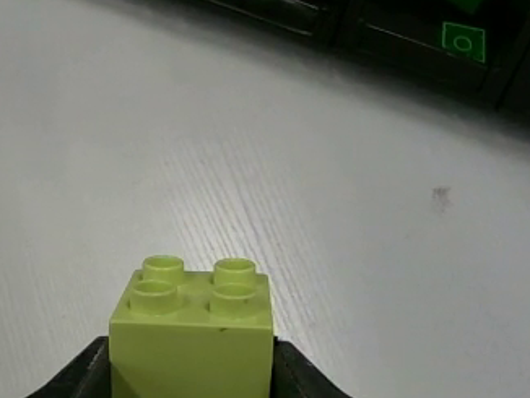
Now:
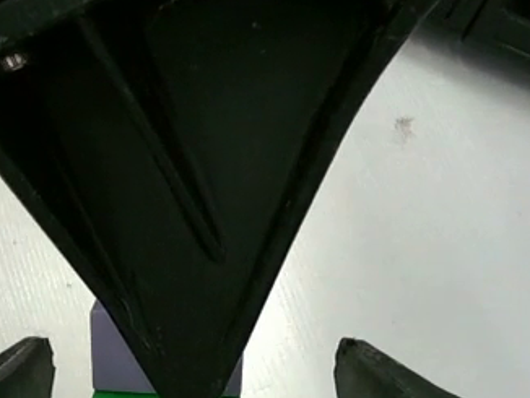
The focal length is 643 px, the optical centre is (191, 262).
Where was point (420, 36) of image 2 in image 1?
[455, 111]
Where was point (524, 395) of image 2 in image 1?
out of view
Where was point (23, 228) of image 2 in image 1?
[72, 302]
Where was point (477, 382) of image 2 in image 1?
out of view
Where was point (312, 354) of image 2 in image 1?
out of view
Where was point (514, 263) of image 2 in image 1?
out of view
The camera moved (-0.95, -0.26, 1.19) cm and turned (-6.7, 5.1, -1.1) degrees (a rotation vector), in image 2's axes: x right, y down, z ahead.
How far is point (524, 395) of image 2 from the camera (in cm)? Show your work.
Same point in image 1: out of view, so can't triangulate
Depth ≈ 38.7 cm
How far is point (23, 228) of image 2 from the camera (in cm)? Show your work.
Same point in image 1: (72, 302)
Lens distortion: small
Without the rotation = (72, 302) rotated by (6.7, -5.1, 1.1) degrees = (12, 224)
Disparity in x = 12 − 23 = -11 px
Pixels from centre = 12 − 191 = -179 px
Depth = (focal length × move right − pixels from centre × move ahead) / disparity = (643 × (-0.95) − (-179) × 1.19) / (-11) = (-610.85 − (-213.01)) / (-11) = -397.84 / (-11) = 36.2 cm
